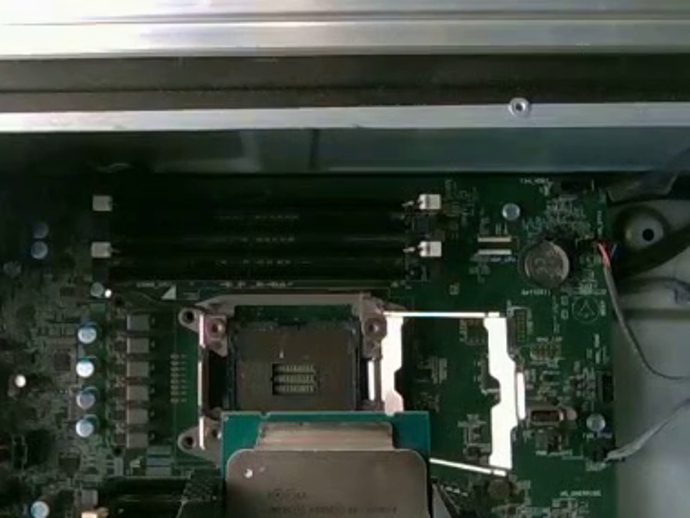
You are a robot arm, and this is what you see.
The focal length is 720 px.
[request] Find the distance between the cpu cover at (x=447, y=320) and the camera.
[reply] 12.9 inches.
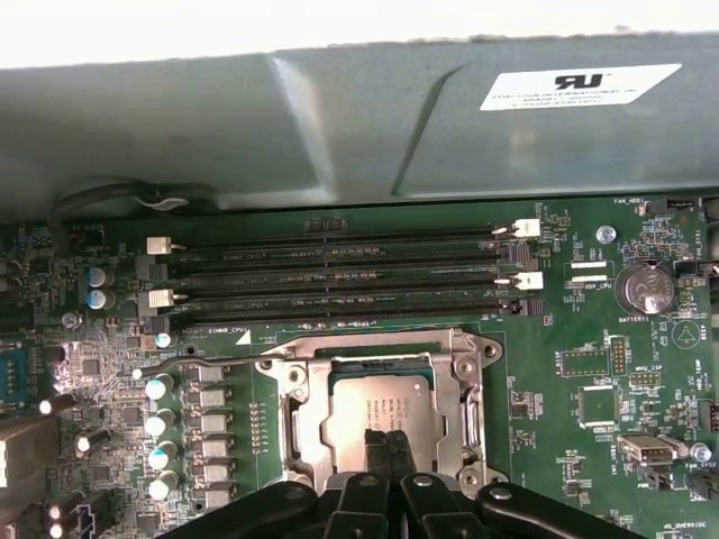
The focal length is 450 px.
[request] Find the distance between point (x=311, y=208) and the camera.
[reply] 7.4 inches.
